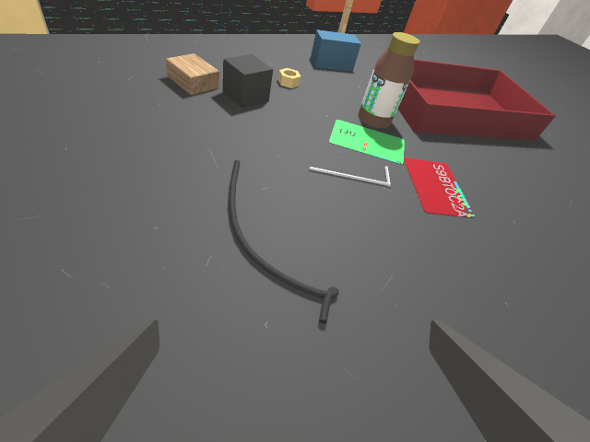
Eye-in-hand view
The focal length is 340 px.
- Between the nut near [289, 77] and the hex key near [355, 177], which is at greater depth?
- The nut.
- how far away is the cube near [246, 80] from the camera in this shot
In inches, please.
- 14.6 inches.
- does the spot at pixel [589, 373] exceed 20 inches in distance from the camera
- No.
